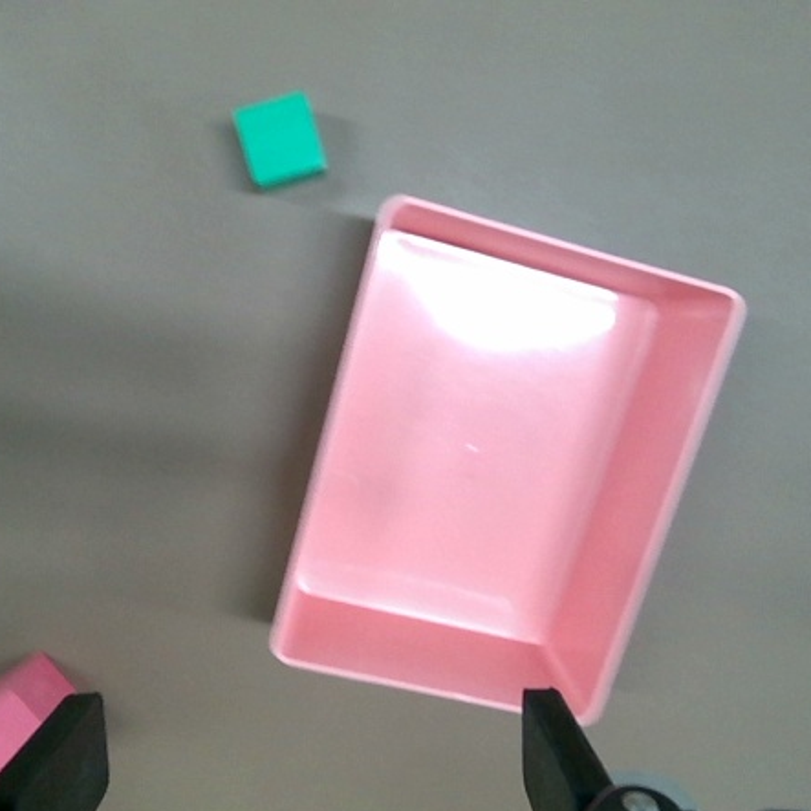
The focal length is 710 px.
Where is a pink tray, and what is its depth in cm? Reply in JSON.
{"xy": [529, 376], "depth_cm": 55.4}
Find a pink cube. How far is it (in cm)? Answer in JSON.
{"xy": [17, 703], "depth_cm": 54.0}
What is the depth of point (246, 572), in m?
0.58
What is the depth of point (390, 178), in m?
0.52
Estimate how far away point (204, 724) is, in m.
0.61
